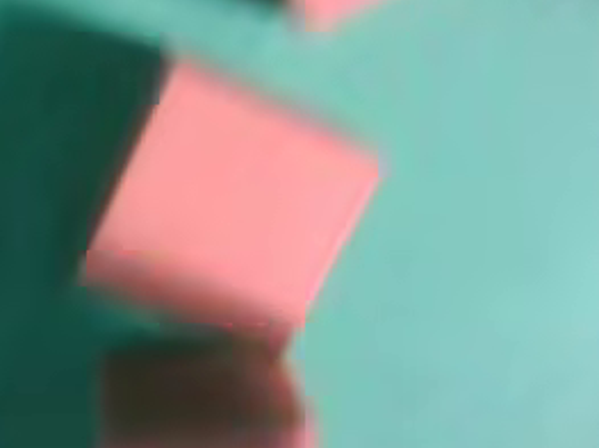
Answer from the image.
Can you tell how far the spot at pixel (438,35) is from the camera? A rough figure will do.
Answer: 7 inches
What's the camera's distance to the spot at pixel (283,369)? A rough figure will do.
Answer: 7 inches
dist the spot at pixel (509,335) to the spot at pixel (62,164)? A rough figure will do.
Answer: 3 inches
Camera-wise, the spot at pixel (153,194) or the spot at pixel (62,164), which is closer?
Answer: the spot at pixel (153,194)
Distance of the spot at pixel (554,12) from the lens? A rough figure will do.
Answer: 7 inches
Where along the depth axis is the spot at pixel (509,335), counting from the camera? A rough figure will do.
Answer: 7 inches
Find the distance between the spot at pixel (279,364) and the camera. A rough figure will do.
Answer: 7 inches
